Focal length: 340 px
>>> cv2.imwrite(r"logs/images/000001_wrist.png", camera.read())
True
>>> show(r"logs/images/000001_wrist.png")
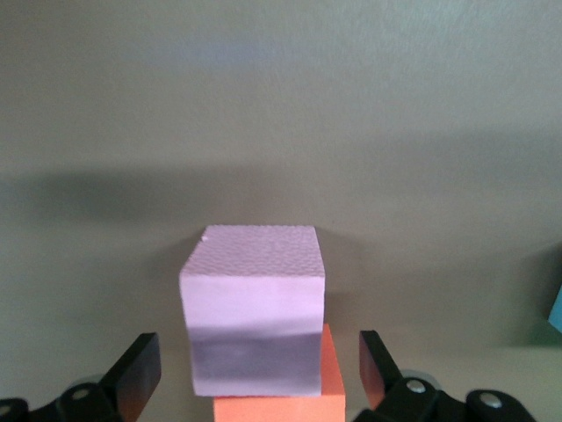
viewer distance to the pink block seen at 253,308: 0.138 metres
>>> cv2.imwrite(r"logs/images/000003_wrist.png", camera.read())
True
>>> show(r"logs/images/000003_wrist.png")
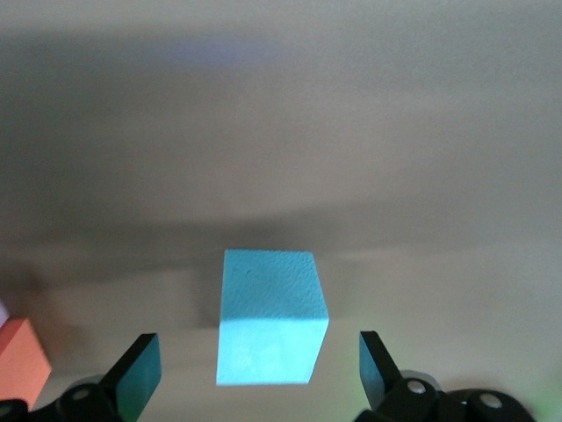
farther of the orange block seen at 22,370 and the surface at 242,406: the surface at 242,406
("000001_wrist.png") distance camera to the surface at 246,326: 0.141 metres
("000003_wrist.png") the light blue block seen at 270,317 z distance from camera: 0.176 metres
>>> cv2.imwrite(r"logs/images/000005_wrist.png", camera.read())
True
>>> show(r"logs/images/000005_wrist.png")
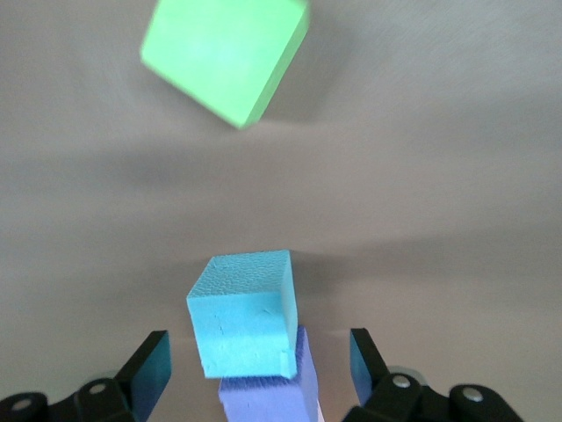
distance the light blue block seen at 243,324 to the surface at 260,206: 0.082 metres
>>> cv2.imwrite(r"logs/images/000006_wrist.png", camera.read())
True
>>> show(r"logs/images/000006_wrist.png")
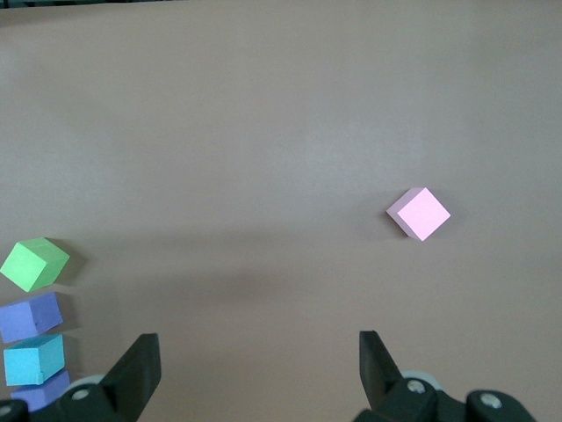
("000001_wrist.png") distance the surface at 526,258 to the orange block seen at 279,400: 0.163 metres
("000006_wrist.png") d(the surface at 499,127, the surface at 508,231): 0.179 metres
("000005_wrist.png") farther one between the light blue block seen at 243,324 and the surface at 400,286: the surface at 400,286
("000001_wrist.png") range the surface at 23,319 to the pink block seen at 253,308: 0.169 metres
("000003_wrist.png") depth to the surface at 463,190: 0.215 metres
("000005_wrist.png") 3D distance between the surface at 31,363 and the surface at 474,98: 0.423 metres
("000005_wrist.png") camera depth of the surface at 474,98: 0.207 metres
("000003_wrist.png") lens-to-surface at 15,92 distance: 0.159 metres
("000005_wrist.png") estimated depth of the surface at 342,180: 0.232 metres
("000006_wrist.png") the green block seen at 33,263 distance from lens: 0.548 metres
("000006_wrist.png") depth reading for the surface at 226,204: 0.593 metres
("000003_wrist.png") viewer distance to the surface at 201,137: 0.180 metres
